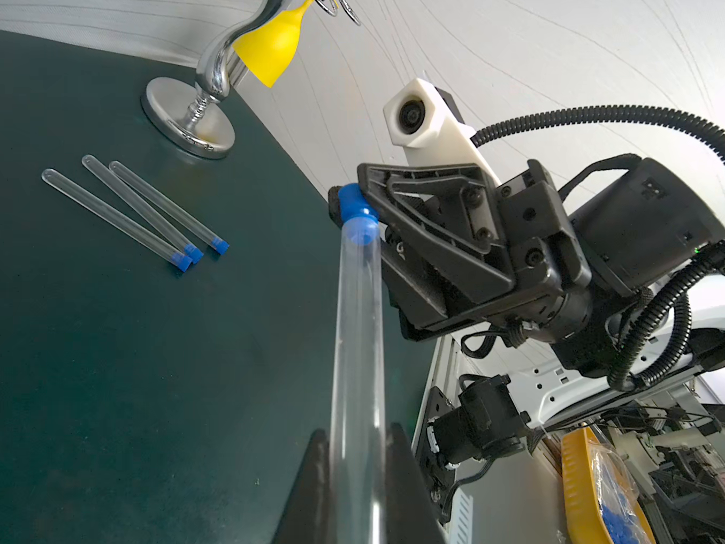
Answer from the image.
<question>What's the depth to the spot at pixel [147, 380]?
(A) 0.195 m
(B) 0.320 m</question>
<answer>(B) 0.320 m</answer>
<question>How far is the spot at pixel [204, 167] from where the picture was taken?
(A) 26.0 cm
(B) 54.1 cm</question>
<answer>(B) 54.1 cm</answer>
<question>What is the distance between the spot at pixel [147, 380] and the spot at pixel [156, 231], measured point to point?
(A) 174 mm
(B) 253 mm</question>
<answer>(A) 174 mm</answer>
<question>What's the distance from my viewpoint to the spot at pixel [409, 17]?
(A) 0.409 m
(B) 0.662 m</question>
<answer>(B) 0.662 m</answer>
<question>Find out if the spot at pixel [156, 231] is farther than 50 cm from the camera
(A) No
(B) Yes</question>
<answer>(A) No</answer>
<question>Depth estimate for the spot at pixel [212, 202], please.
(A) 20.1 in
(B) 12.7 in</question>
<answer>(A) 20.1 in</answer>
